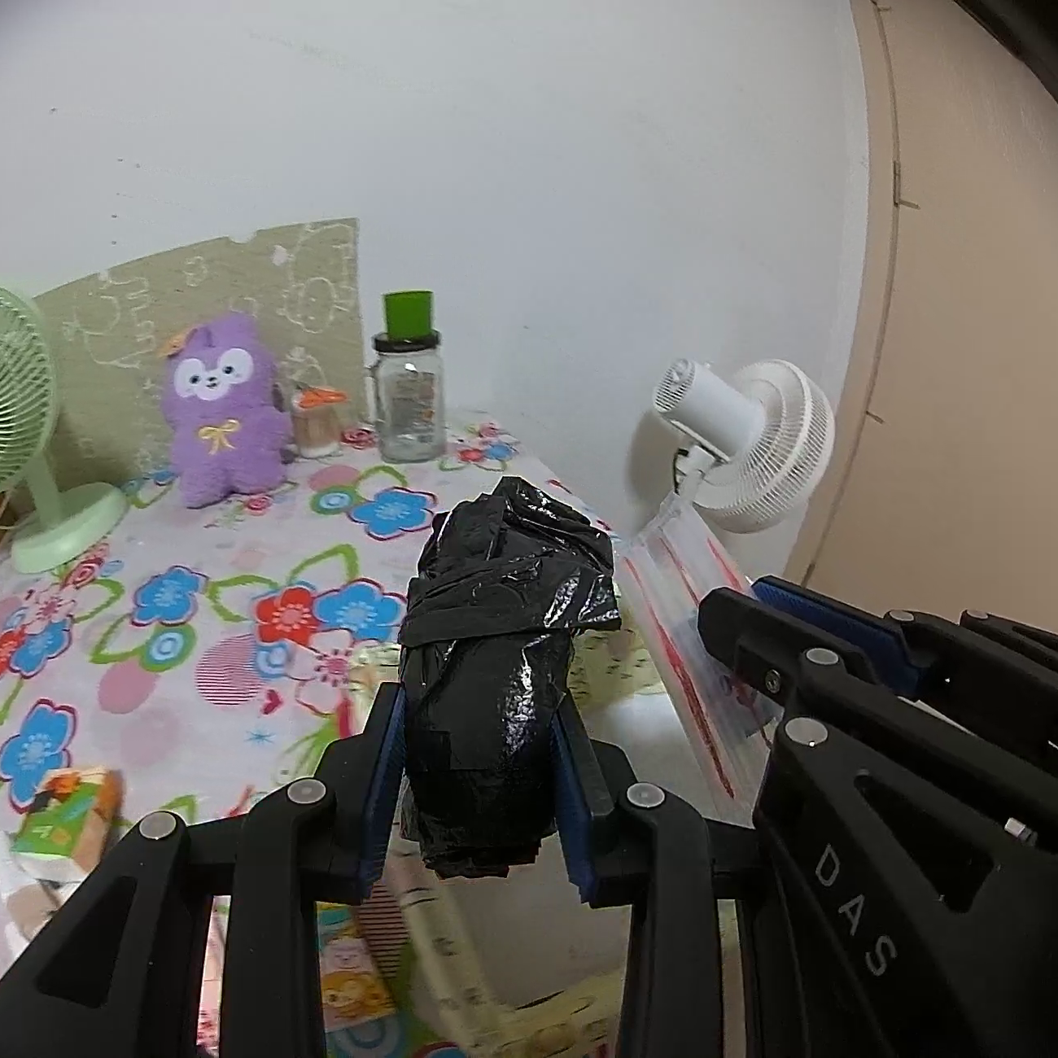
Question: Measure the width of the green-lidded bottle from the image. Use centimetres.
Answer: 7.6 centimeters.

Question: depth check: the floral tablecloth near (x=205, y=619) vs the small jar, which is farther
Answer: The small jar.

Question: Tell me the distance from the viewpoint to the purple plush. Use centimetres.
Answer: 46.5 centimeters.

